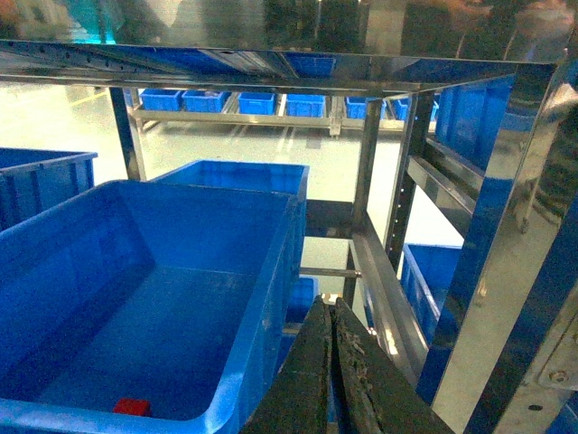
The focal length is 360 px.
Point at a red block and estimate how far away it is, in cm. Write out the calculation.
Location: (127, 406)
Opposite edges: (115, 404), (150, 409)
Apparent span = sqrt((150 - 115)^2 + (409 - 404)^2) = 35 px
True span: about 3.4 cm
Distance from the camera = focal length * true span / apparent span = 360 * 3.4 / 35 = 35.0 cm
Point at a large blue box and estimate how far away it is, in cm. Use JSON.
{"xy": [264, 176], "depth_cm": 104.6}
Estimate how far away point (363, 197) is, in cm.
101.1
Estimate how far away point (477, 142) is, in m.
0.766
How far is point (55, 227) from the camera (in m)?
0.481
